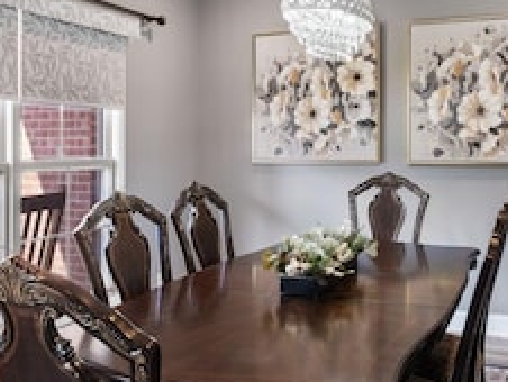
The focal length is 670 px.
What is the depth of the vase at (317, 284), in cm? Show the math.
Opposite edges: (279, 288), (351, 285)
Real size ≈ 27.1 cm
Size in pixels = √((351 − 279)² + (288 − 285)²) = 72 px
Distance from the camera = focal length × real size ÷ size in pixels = 670 × 27.1 ÷ 72 = 252.2 cm
